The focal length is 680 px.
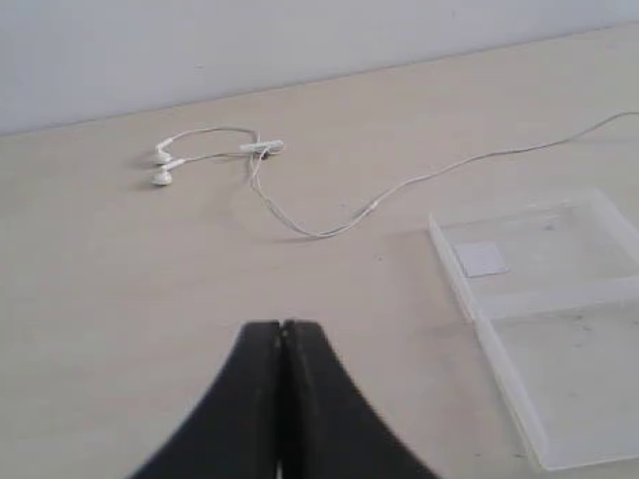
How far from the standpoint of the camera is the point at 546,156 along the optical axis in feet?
1.67

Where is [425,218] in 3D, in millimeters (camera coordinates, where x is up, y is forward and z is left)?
(14, 461, -71)

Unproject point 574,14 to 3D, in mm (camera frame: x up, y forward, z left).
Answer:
(219, 668, -246)

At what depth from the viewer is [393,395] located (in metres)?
0.35

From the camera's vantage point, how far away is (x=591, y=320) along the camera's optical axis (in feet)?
1.22

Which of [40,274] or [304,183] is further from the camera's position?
[304,183]

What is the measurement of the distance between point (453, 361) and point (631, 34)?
460 mm

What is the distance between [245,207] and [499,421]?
0.24 meters

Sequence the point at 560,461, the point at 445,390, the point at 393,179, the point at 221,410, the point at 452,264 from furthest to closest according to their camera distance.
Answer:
the point at 393,179 > the point at 452,264 > the point at 445,390 > the point at 560,461 > the point at 221,410

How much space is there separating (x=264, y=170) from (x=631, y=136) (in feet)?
0.90

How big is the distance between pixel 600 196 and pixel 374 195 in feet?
0.48

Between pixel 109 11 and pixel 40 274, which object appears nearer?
pixel 40 274

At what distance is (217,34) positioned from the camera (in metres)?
0.61

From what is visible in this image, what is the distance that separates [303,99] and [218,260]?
242mm

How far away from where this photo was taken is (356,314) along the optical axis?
0.40 m

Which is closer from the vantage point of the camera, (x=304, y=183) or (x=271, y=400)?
(x=271, y=400)

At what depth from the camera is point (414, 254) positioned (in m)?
0.43

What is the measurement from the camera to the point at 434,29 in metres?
0.65

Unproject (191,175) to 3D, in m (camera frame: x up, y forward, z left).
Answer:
(0.051, 0.545, 0.104)

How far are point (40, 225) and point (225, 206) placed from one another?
0.14 metres

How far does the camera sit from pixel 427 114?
0.58 metres

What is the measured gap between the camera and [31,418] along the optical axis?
361mm

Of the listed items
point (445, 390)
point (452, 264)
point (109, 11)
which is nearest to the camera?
point (445, 390)
